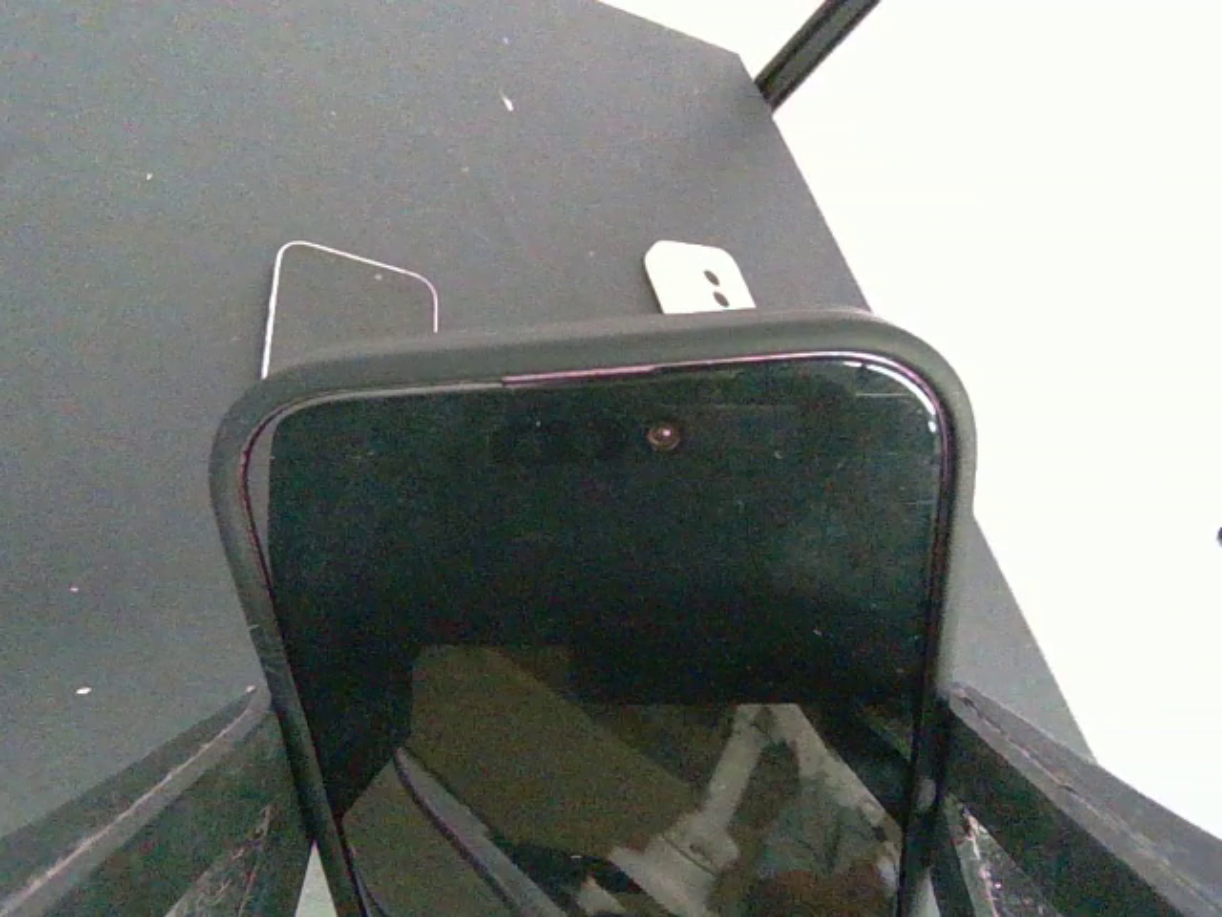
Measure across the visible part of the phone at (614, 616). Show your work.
Real size ≈ 7.1 cm
Edge pixels: (270, 616), (944, 616)
Apparent size = 944 - 270 = 674 px
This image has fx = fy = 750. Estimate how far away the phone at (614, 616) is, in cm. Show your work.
Depth = focal length · real size / apparent size = 750 · 7.1 / 674 = 7.9 cm
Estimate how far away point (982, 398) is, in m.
0.63
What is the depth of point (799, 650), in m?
0.08
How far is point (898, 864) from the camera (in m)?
0.09
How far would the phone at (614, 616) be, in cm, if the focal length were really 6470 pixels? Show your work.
Depth = focal length · real size / apparent size = 6470 · 7.1 / 674 = 68.2 cm
